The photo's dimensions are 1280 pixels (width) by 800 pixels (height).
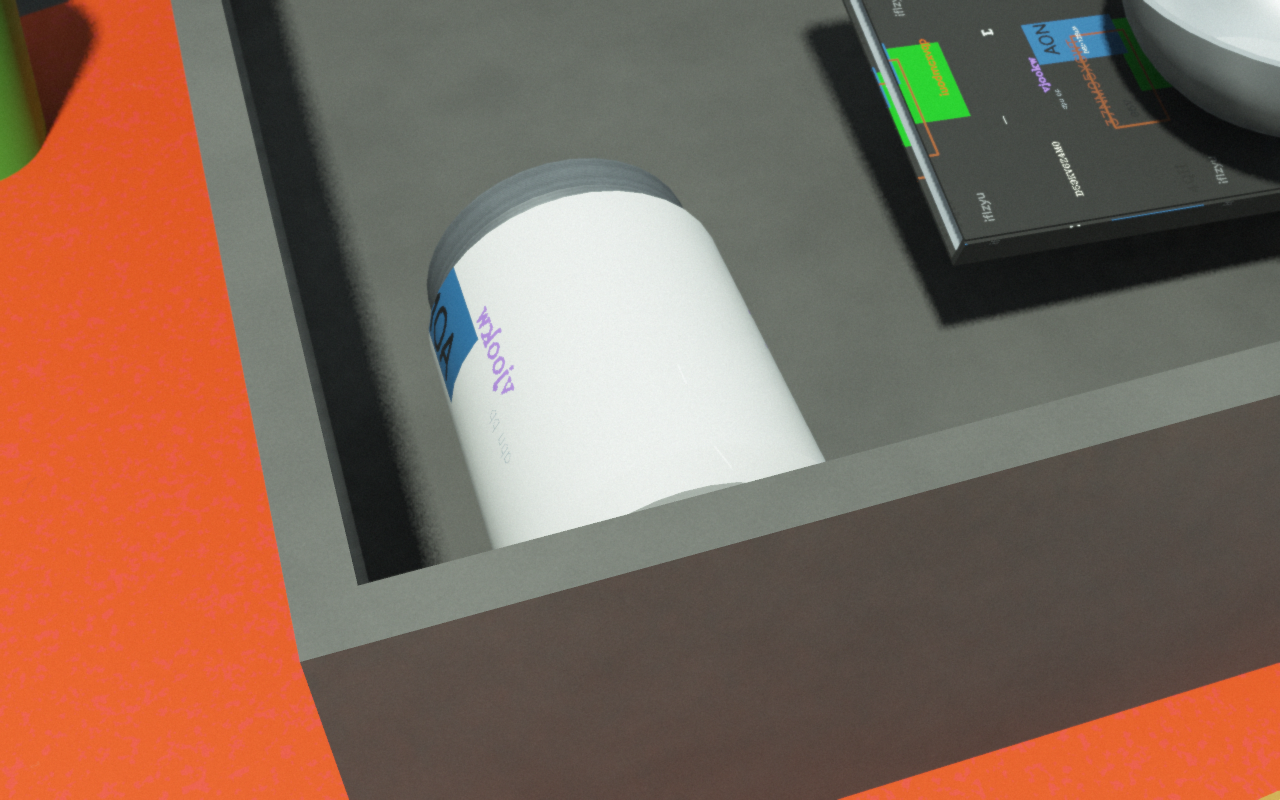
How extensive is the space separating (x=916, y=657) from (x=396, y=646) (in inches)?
4.75

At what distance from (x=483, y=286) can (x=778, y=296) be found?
0.128 m

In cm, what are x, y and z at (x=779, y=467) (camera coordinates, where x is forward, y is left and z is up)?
(34.2, -3.1, -1.5)

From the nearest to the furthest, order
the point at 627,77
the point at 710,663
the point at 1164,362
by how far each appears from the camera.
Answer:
the point at 710,663
the point at 1164,362
the point at 627,77

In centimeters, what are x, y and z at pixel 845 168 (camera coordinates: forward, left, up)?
(51.9, -7.0, 7.9)

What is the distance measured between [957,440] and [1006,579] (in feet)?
0.140

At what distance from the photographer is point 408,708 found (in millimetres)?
281

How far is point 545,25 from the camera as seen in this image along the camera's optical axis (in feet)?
1.888

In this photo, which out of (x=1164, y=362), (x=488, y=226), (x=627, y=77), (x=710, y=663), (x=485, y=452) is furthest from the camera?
(x=627, y=77)

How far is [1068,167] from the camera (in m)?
0.422

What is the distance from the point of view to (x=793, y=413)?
361mm

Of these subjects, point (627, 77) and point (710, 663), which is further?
point (627, 77)

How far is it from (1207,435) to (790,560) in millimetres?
87

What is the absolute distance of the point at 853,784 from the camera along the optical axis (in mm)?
367

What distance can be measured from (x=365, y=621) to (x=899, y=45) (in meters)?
0.251

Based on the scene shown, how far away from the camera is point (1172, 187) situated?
1.389 ft

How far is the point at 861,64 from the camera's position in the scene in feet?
1.825

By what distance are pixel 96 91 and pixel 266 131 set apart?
73 millimetres

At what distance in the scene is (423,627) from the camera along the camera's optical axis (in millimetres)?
264

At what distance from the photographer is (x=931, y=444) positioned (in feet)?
0.947

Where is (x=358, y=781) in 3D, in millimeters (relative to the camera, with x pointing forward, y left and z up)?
(295, 54, -74)

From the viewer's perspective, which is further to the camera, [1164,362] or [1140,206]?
[1164,362]
